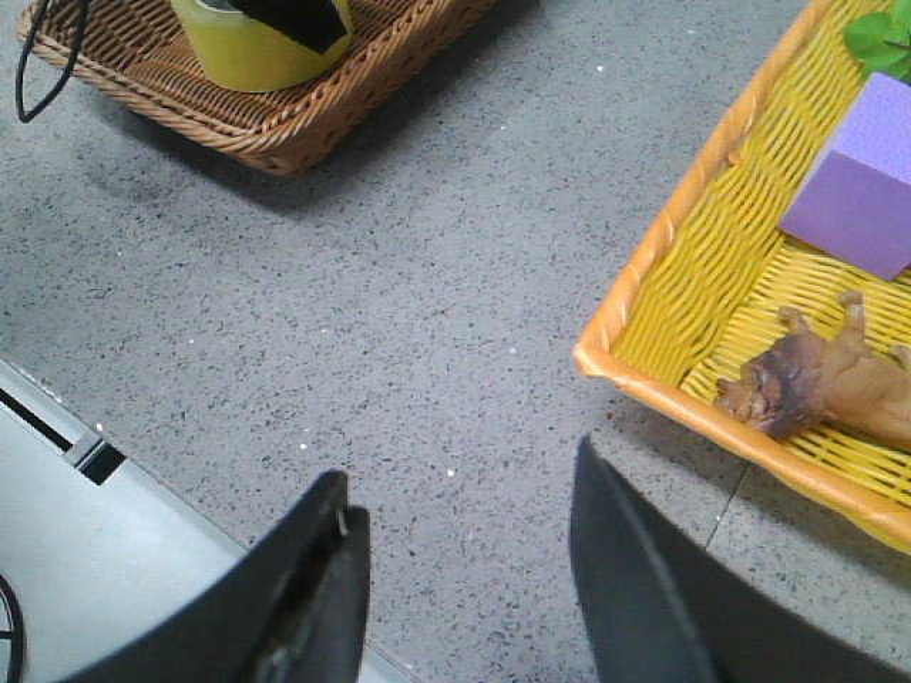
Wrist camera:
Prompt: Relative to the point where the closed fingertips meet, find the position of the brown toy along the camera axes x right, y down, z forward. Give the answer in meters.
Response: [0.143, -0.009, 0.170]

